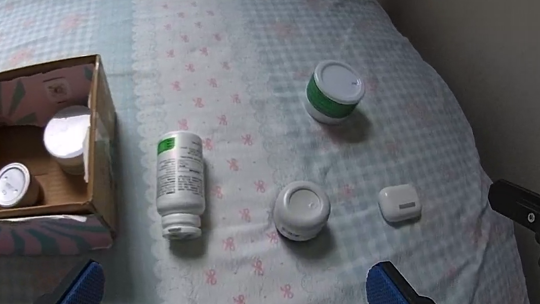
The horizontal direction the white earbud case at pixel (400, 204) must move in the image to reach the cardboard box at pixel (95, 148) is left.
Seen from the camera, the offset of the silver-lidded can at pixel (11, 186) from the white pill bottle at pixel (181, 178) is 19.1 cm to the left, 0.9 cm down and 2.3 cm back.
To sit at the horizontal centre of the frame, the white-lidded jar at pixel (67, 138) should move right.
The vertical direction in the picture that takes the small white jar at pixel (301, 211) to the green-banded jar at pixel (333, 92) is up.
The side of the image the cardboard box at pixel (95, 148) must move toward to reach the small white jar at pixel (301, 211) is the right.
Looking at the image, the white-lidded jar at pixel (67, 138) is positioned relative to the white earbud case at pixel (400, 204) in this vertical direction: up.
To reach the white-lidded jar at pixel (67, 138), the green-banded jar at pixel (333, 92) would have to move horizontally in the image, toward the left.
